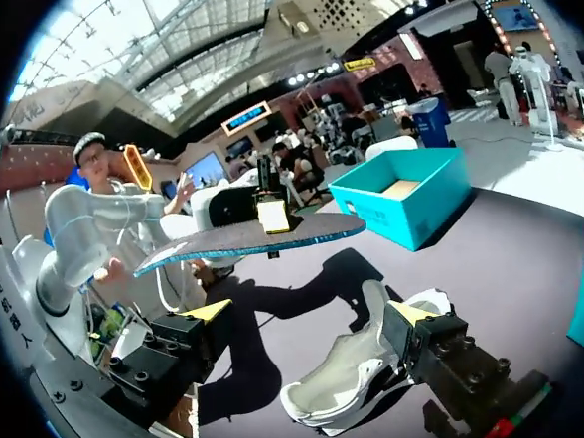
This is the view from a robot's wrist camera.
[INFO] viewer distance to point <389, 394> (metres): 0.20
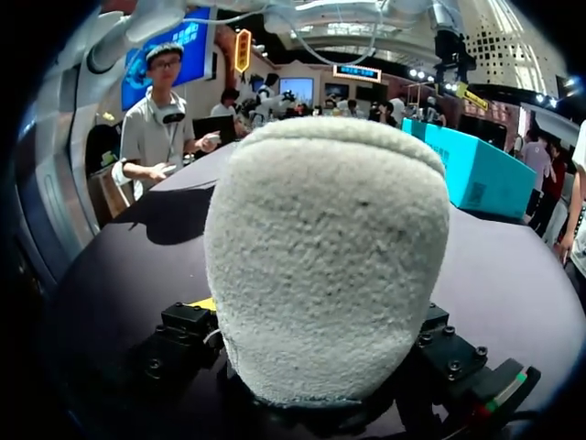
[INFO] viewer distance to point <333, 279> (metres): 0.04
